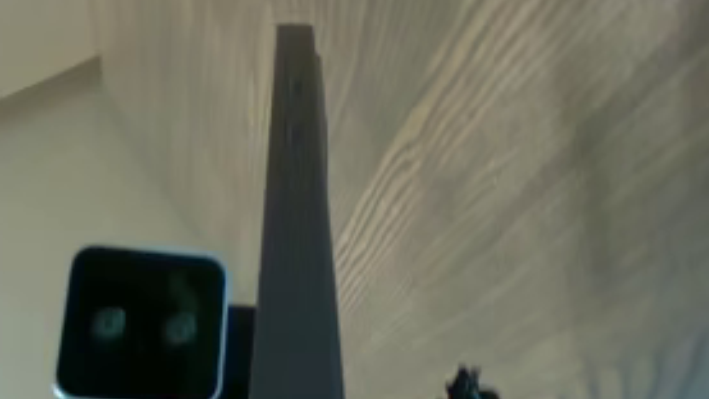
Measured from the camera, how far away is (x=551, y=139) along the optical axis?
0.350 metres

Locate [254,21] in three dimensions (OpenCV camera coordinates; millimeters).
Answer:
(-64, -112, 530)

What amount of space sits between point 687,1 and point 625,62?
36 mm

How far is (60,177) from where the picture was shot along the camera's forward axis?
3.125ft

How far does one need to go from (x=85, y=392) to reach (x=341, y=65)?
303mm

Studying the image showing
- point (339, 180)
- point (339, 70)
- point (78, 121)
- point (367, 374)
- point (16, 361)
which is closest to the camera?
point (339, 70)

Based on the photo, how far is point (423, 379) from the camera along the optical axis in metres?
0.597

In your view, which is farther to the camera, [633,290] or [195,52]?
[195,52]

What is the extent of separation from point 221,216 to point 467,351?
37.1 centimetres

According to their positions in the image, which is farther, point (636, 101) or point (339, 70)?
point (339, 70)

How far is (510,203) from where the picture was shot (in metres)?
0.395

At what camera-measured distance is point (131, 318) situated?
206 mm

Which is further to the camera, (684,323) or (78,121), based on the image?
(78,121)

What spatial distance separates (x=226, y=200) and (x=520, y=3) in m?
0.494

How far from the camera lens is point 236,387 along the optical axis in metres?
0.206

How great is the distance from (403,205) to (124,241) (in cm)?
53.7

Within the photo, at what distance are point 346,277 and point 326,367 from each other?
1.751 feet

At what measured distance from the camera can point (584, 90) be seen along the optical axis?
0.319 metres

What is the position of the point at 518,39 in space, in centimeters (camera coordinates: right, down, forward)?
(6.5, -6.3, 33.6)

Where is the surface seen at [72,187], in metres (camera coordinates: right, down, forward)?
(-0.327, -0.013, 0.952)

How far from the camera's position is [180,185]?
34.97 inches

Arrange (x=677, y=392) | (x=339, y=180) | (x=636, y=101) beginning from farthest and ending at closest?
(x=339, y=180) > (x=677, y=392) > (x=636, y=101)

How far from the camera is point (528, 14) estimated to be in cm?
32.4
